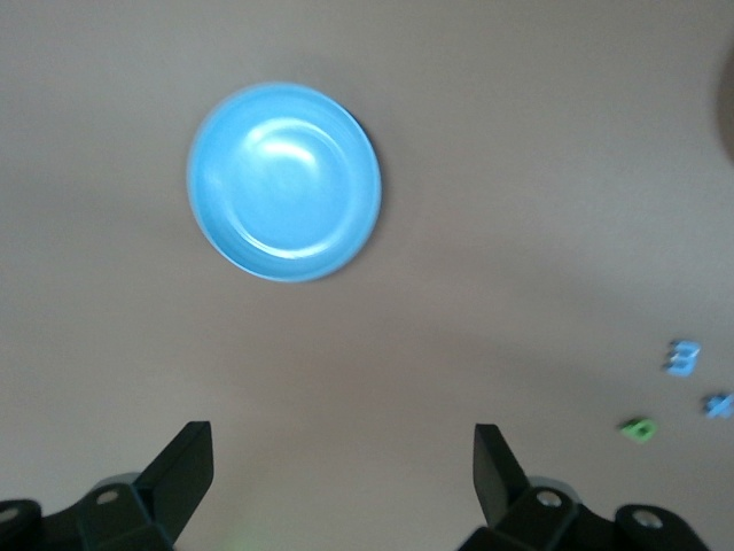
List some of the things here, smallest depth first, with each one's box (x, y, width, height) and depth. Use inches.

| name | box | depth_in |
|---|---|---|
| blue plate | [188, 84, 193, 198] | 18.9 |
| blue plastic letter | [666, 340, 35, 37] | 19.4 |

